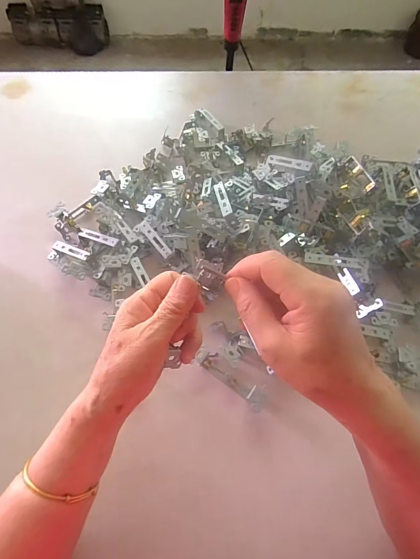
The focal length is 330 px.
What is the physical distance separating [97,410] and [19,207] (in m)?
0.41

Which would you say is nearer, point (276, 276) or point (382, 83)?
point (276, 276)

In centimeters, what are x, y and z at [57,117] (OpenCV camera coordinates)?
(-30.1, -32.0, 64.2)

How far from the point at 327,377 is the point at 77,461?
0.703 feet

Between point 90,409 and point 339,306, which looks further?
point 90,409

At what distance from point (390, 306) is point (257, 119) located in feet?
1.40

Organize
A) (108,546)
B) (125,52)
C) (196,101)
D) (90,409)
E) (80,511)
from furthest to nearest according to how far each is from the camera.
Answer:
(125,52), (196,101), (108,546), (80,511), (90,409)

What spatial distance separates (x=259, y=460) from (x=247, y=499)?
0.134 feet

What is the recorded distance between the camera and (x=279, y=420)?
38.8cm

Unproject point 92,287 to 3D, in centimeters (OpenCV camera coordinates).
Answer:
(-17.2, 1.3, 47.1)

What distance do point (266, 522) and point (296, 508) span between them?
0.118 ft

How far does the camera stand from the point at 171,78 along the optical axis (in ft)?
2.29

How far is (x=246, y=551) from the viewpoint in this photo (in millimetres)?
341

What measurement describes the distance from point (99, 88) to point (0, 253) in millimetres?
422

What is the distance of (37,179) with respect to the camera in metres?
0.57

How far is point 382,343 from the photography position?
445 millimetres

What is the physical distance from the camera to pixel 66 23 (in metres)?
2.06

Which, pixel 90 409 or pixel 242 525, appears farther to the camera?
pixel 242 525

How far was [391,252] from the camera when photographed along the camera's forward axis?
48.8 centimetres

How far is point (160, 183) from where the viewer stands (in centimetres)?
55.1

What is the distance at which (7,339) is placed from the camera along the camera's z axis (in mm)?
433

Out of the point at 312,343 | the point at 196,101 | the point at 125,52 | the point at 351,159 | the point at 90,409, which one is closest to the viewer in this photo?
the point at 312,343

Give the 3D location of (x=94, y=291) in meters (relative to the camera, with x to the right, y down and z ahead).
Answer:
(-0.168, 0.018, 0.468)
